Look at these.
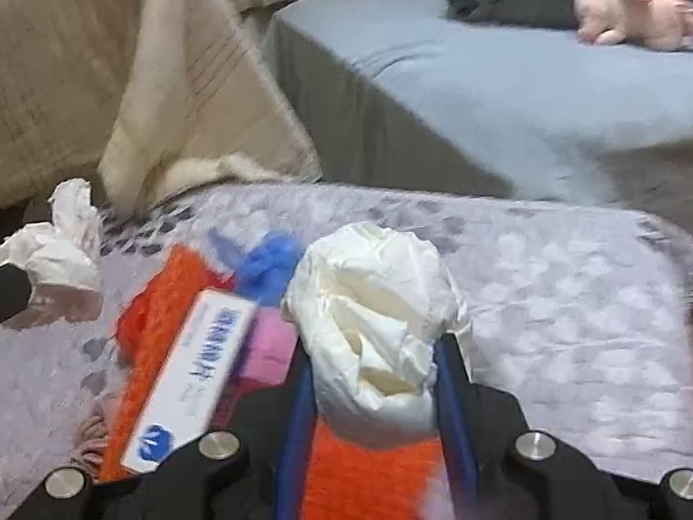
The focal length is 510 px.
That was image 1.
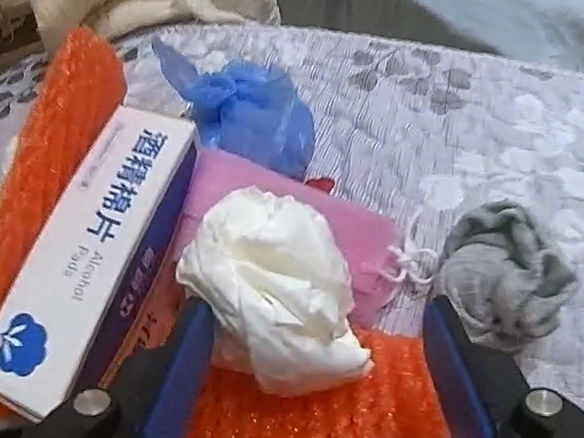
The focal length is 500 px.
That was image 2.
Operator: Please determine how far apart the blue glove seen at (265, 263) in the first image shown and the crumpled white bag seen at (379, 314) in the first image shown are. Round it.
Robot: Around 21 centimeters.
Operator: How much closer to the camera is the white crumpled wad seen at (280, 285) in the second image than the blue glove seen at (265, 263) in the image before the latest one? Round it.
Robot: 20 centimeters.
